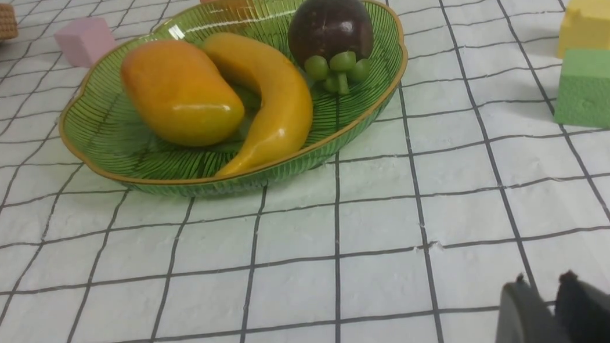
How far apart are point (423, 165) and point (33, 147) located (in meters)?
0.31

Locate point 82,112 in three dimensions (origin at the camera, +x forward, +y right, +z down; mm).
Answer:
(399, -162, -42)

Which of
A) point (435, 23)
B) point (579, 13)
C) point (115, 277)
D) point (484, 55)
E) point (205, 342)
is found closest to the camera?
point (205, 342)

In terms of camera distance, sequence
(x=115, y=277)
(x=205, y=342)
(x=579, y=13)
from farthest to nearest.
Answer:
(x=579, y=13), (x=115, y=277), (x=205, y=342)

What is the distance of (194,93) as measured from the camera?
353 mm

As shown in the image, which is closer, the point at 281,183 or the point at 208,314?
the point at 208,314

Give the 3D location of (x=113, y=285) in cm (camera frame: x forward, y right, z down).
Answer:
(30.5, -10.9, 6.5)

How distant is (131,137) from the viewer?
409 mm

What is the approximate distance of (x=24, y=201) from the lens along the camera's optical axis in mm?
384

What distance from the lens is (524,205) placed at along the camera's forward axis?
0.28m

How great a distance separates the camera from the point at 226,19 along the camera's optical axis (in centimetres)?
47.5

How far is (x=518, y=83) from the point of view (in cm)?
36.8

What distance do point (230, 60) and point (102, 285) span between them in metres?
0.18

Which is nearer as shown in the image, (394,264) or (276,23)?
(394,264)

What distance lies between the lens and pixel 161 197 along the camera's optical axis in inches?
13.98

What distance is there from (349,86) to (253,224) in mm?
143

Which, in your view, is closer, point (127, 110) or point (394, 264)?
point (394, 264)

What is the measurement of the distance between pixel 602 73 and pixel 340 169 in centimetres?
16.5

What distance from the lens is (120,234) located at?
1.105 ft

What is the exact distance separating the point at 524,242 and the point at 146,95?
0.26 metres

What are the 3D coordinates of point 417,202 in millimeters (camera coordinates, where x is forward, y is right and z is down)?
(302, 65, 18)

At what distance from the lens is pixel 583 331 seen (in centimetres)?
8.8

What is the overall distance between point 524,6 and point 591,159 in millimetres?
200
